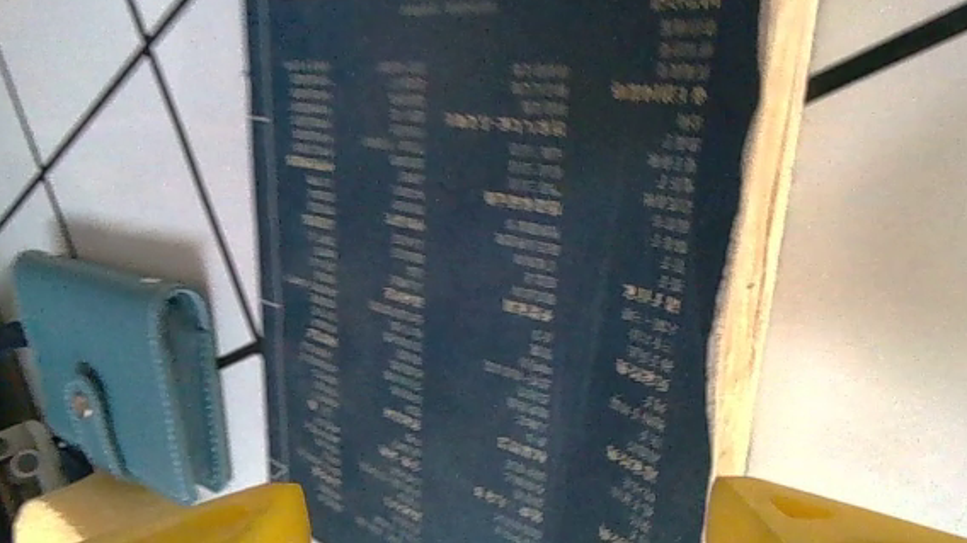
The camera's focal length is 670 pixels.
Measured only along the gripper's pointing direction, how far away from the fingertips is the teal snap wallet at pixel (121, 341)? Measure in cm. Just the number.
11.5
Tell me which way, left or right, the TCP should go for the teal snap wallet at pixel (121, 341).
left
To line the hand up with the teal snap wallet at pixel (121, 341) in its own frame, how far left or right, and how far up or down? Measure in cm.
left by 12.2; down by 4.6
